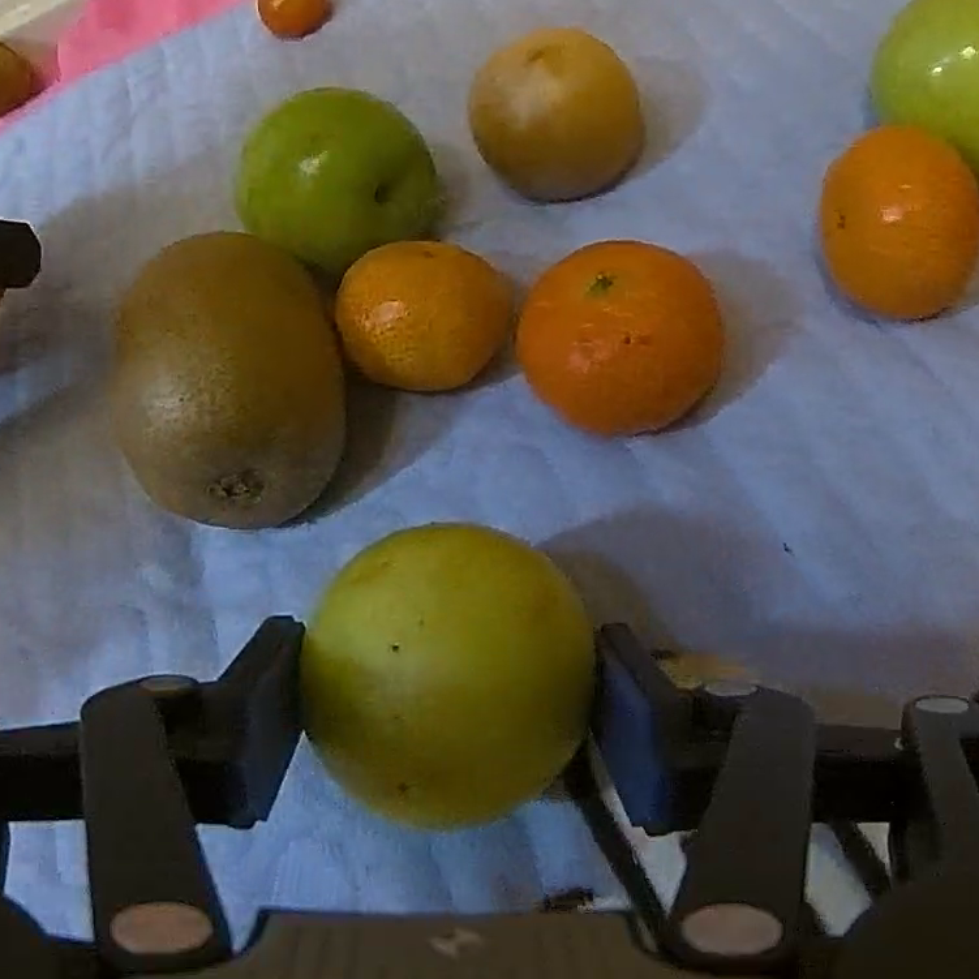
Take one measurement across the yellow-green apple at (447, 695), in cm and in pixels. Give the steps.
Physical size ≈ 4.1 cm
Edge pixels: (447, 524), (447, 831)
Apparent size = 831 - 524 = 307 px
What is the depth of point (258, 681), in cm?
10.9
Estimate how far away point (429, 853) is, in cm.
15.6
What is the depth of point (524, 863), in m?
0.151
